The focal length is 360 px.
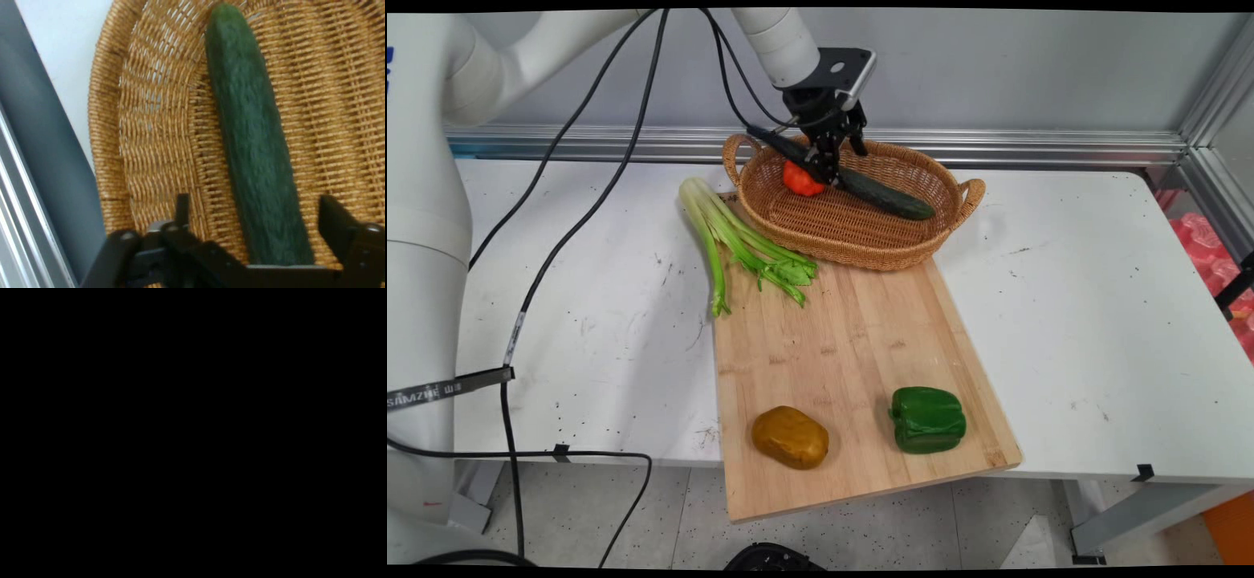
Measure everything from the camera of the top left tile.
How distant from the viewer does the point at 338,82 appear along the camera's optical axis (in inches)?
9.88

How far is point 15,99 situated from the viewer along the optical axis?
56.7cm

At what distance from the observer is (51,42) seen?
0.351m

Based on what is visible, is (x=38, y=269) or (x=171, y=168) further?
(x=38, y=269)

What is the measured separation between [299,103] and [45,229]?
0.371 m

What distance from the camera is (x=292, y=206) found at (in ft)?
0.709

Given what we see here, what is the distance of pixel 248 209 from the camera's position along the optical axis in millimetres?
221

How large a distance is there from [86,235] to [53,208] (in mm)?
61

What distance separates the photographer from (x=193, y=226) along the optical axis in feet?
0.916

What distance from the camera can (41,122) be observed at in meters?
0.566

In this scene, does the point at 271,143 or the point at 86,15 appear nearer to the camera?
the point at 271,143

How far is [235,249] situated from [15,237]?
300 millimetres

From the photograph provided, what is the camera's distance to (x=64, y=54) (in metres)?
0.345

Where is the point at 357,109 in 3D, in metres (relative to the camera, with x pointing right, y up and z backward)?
(0.110, 0.023, -0.245)

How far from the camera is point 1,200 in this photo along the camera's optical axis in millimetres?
447

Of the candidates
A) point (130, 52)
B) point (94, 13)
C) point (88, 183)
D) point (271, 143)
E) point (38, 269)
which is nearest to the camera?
point (271, 143)

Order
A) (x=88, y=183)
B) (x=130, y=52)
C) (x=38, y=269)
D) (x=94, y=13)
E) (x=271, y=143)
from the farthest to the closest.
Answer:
(x=88, y=183)
(x=38, y=269)
(x=94, y=13)
(x=130, y=52)
(x=271, y=143)

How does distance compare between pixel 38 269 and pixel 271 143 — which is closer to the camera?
pixel 271 143

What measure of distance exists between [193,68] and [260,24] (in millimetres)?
58

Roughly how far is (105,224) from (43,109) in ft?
1.333

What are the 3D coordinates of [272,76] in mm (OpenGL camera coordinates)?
(58, 49, -264)

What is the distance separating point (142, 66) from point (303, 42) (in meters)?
0.117

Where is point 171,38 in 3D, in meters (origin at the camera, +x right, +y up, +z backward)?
(-0.016, 0.079, -0.273)
